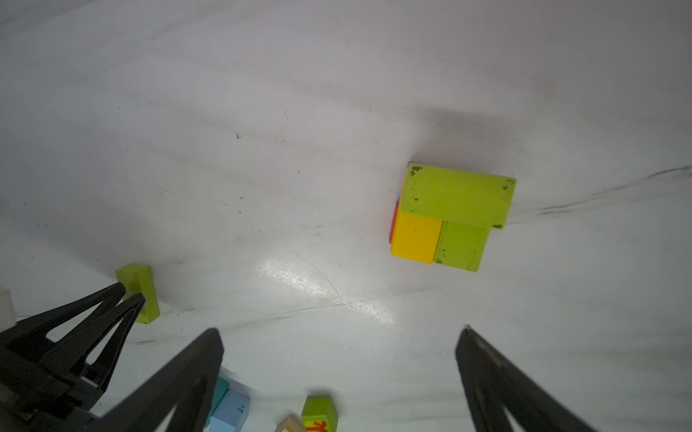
63mm forward along the gripper axis — would that still leave it short of the yellow block at x=415, y=239?
Answer:
Yes.
State the distance between the gripper fingertips and the lime block at x=462, y=245. Measure in millimeters.
Answer:
Around 116mm.
Is the arm lined up on the yellow block at x=415, y=239, give or take 28mm?
Answer:
No.
